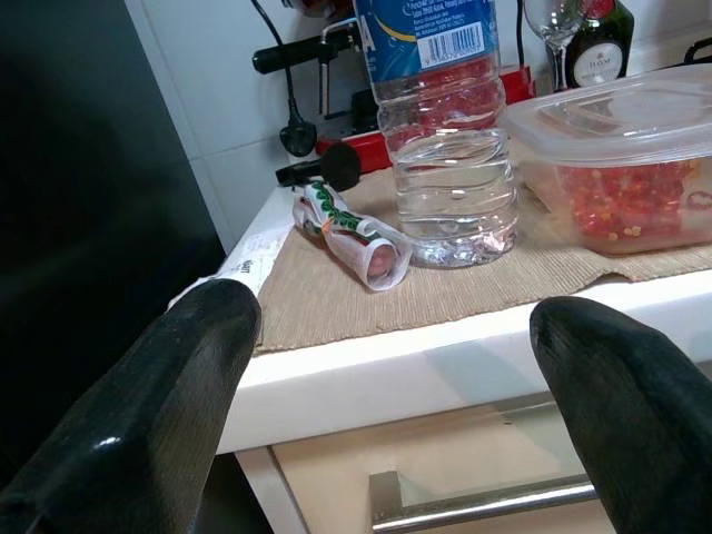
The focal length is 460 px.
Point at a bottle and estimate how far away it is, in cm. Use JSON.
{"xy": [431, 50], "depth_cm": 18.5}
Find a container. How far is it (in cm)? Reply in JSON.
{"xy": [616, 152], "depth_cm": 17.3}
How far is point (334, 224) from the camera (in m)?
0.275
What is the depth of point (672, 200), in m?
0.190
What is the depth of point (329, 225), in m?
0.290
